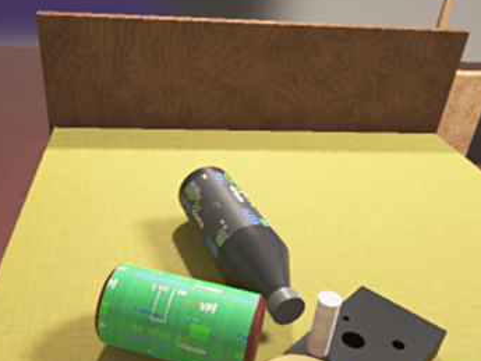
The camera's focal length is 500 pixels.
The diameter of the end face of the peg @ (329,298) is 0.6 in.
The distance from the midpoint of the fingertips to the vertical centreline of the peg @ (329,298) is 7.9 in.
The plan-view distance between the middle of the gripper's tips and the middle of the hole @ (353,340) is 8.9 in.
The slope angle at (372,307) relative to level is 0 degrees.
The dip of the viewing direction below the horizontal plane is 27 degrees.
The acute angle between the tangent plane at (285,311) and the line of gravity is 1 degree.
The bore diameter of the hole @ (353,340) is 0.7 in.
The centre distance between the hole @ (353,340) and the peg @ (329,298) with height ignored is 1.3 in.
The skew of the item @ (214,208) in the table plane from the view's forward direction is 26 degrees.
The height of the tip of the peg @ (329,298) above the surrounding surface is 2.0 in.
